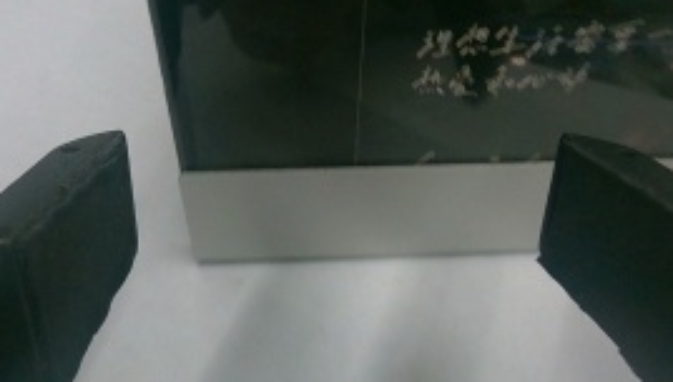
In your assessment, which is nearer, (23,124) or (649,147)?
(649,147)

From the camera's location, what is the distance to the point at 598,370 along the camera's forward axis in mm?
128

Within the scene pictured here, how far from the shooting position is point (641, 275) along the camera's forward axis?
0.081 metres

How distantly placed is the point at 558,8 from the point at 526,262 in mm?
66

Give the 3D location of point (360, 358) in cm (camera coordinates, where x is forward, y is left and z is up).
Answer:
(12.6, -0.5, -3.8)

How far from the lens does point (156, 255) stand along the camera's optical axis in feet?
0.450

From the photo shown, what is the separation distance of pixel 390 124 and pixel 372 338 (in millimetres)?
50

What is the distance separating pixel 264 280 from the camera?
13.5cm

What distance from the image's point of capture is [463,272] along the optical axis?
0.459 ft

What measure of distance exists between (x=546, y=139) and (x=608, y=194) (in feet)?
0.086

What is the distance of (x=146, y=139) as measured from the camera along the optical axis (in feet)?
0.518

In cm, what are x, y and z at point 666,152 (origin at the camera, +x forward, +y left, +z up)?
(11.4, -6.7, 0.8)

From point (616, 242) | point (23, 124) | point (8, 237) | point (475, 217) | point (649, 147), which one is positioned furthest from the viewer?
point (23, 124)

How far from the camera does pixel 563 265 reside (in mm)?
96

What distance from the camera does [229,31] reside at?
90mm

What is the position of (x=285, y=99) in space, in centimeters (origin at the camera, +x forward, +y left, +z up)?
(10.9, 1.0, 1.8)

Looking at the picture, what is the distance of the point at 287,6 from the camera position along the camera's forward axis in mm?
90

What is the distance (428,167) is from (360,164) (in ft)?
0.050

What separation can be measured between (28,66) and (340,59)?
12.4 cm

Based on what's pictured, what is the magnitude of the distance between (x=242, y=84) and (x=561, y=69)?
62mm

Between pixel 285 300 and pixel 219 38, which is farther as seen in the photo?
pixel 285 300

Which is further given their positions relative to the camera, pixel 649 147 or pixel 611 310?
pixel 649 147

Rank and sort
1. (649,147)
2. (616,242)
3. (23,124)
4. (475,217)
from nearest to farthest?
(616,242) → (649,147) → (475,217) → (23,124)
